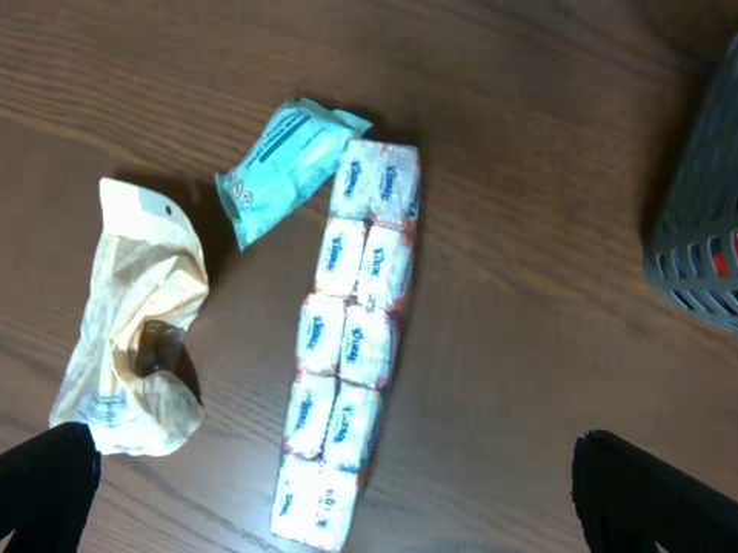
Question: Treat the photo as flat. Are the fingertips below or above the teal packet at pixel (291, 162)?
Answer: below

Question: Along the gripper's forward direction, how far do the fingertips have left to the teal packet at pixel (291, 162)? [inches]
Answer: 11.7

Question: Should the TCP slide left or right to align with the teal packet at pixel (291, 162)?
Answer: left

